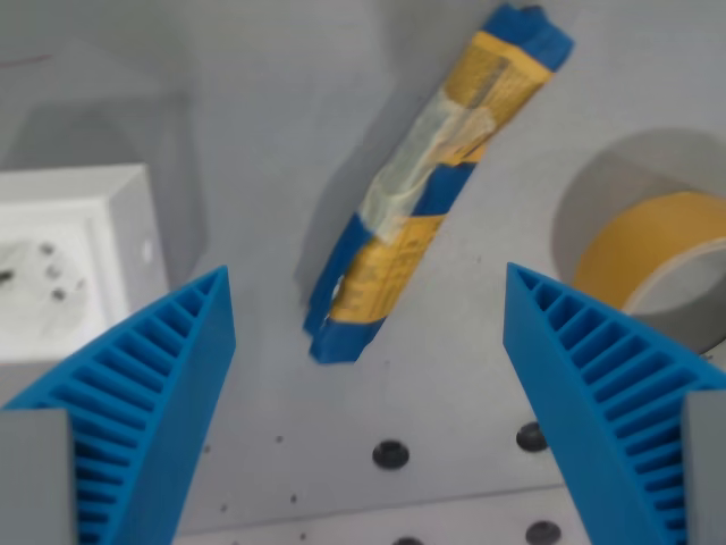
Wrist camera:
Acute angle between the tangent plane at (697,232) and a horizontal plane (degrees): 88 deg
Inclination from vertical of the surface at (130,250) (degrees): 2 deg
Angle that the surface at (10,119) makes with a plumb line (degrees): 90 deg
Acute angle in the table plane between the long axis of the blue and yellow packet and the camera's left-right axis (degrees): 61 deg
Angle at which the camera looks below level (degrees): 67 deg
